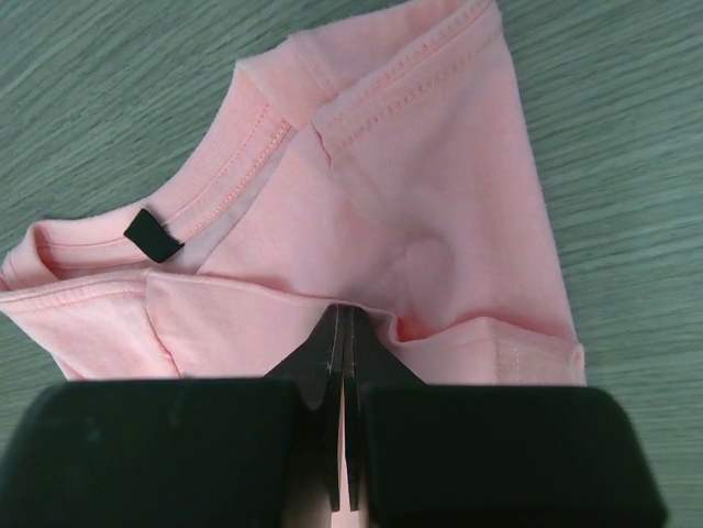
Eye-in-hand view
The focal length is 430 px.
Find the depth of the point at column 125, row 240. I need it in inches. 6.8 inches
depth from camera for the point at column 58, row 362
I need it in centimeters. 19.8 centimeters
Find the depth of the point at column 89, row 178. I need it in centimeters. 17.7 centimeters
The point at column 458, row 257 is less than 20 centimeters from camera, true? Yes
